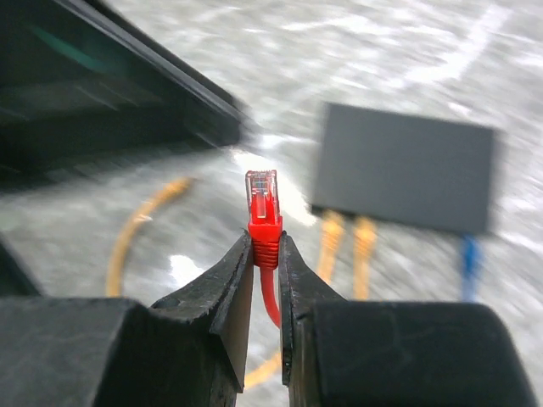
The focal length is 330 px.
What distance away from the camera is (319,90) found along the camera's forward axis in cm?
34.2

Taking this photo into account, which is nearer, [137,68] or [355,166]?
[137,68]

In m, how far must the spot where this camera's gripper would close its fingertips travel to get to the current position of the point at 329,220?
0.158

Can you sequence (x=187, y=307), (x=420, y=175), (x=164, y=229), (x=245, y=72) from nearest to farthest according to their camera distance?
1. (x=187, y=307)
2. (x=420, y=175)
3. (x=164, y=229)
4. (x=245, y=72)

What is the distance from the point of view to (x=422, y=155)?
0.961ft

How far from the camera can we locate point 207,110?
10.5cm

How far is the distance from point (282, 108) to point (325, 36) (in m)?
0.095

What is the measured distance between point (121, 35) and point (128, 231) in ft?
0.875

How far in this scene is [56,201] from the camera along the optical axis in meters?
0.340

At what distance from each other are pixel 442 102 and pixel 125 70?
318 millimetres

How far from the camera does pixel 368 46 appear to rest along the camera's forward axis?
34.9 cm

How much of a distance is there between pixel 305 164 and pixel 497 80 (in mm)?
210

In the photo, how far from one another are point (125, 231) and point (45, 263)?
0.086 meters

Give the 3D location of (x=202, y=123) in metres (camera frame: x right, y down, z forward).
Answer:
(-0.024, -0.025, 0.106)

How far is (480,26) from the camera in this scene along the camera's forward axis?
0.344 metres

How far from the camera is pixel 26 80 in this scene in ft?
0.300

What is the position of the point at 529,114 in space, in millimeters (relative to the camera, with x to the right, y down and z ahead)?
(243, -84, 320)

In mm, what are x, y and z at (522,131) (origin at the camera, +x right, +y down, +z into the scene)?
(234, -68, 317)

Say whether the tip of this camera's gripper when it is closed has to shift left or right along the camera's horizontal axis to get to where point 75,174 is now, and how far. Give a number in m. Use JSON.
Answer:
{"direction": "left", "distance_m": 0.058}

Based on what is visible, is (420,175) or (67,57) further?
(420,175)

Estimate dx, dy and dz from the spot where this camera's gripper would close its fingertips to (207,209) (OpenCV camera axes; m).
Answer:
(-0.063, -0.011, 0.175)

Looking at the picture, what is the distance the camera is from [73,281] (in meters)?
0.320

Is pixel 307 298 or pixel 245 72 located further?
pixel 245 72

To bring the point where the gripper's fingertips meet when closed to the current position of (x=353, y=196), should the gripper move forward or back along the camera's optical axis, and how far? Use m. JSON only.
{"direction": "forward", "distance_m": 0.141}

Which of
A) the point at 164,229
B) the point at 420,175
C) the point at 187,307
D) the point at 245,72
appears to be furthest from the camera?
the point at 245,72

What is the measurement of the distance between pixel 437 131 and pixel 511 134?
8.4 centimetres

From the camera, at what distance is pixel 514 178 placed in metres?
0.308
